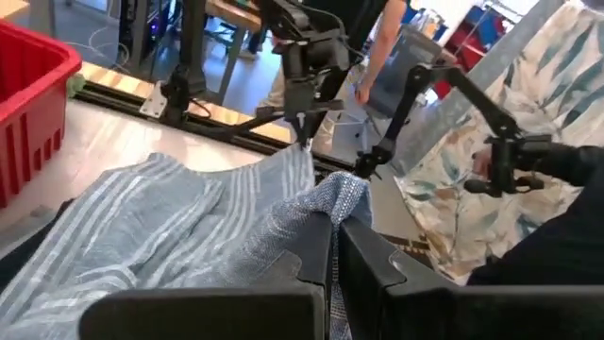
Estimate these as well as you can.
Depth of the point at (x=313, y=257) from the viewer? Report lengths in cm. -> 7.0 centimetres
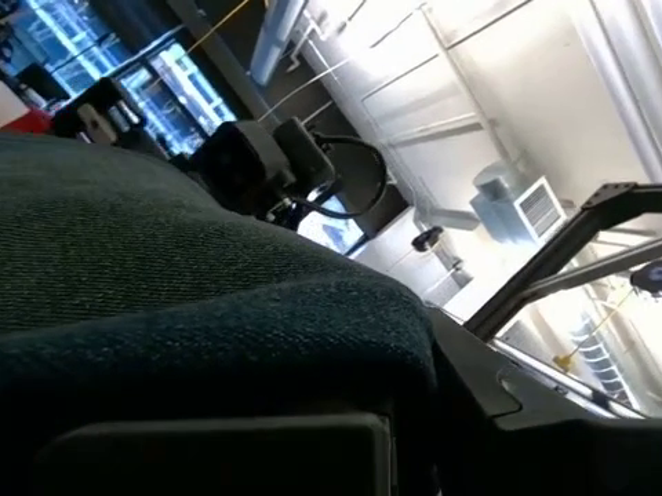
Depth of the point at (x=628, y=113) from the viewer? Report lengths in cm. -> 139.5 centimetres
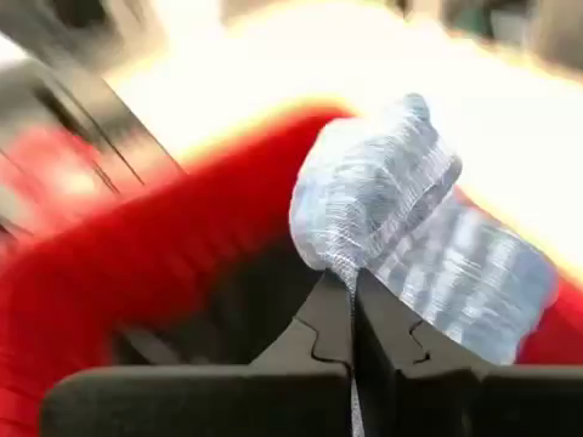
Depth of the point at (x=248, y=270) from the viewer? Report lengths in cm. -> 52.4 centimetres
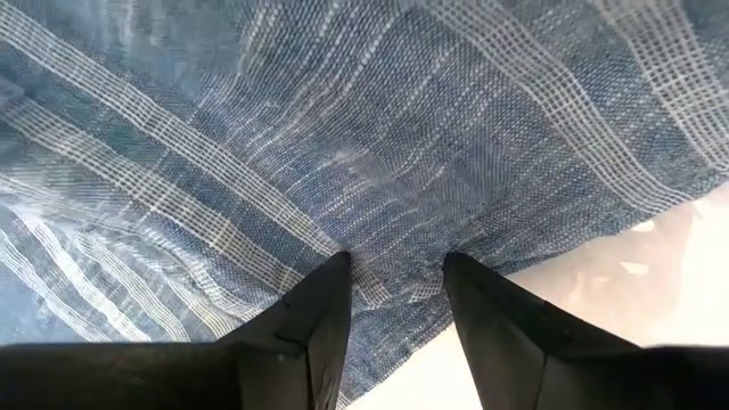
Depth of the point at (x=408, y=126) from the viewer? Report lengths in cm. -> 9.4 centimetres
